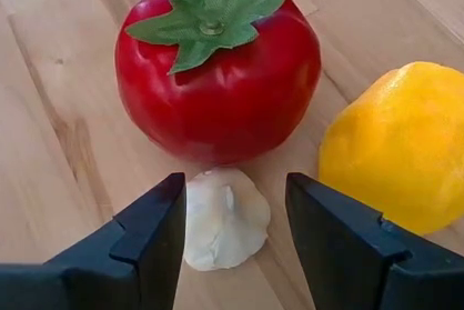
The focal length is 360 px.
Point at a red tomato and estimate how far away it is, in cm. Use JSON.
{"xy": [219, 61], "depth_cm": 9.7}
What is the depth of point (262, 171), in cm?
14.8
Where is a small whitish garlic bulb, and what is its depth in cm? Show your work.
Pixel: (225, 220)
Opposite edges: (225, 268), (230, 168)
Apparent span = sqrt((230 - 225)**2 + (268 - 168)**2) = 100 px
Real span ~ 3.4 cm
Distance from the camera = focal length * real span / apparent span = 360 * 3.4 / 100 = 12.2 cm
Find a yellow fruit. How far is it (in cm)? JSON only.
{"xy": [407, 146], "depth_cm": 10.5}
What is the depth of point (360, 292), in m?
0.07
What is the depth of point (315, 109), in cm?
15.9
